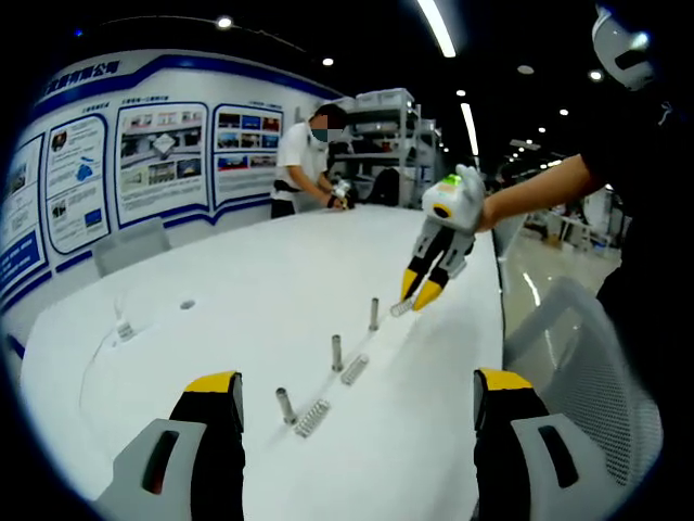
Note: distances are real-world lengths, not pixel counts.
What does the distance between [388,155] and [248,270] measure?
2000 millimetres

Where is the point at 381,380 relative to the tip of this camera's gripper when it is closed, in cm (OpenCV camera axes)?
(3.3, 9.5, 16.5)

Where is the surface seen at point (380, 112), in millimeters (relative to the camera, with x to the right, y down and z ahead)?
(299, -1763, 2205)

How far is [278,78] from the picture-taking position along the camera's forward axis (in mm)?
2026

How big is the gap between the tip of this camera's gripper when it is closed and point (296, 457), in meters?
0.162

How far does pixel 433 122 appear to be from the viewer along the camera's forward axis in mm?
2823

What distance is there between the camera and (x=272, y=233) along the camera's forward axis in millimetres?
976

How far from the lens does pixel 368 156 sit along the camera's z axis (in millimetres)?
2231

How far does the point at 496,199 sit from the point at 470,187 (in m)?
0.095

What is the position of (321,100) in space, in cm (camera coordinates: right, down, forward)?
(-49.1, -249.4, 278.9)

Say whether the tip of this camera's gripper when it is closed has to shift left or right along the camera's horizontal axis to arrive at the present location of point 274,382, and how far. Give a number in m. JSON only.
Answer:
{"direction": "left", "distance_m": 0.110}

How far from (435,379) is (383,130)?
3.686 m

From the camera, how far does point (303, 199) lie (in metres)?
1.588

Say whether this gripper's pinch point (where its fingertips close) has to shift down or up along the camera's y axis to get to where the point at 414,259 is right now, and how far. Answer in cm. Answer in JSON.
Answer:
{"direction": "up", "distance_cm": 6.7}

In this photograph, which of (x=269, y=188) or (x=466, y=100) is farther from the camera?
(x=466, y=100)

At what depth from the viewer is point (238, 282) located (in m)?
0.532

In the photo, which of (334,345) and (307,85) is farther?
(307,85)

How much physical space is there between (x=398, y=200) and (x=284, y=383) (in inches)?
89.03

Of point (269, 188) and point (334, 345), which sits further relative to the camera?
point (269, 188)

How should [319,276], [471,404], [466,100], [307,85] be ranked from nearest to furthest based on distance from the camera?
[471,404] < [319,276] < [307,85] < [466,100]

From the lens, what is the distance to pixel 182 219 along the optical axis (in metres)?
1.694

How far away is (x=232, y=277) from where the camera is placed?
56.0cm

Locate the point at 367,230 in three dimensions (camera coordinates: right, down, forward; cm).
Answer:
(5.9, -16.1, 103.8)

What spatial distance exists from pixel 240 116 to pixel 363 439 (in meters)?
2.727

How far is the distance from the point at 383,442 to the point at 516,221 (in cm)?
116.1

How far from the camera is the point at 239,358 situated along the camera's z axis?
0.299 m

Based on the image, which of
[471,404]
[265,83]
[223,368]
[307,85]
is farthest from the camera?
[307,85]
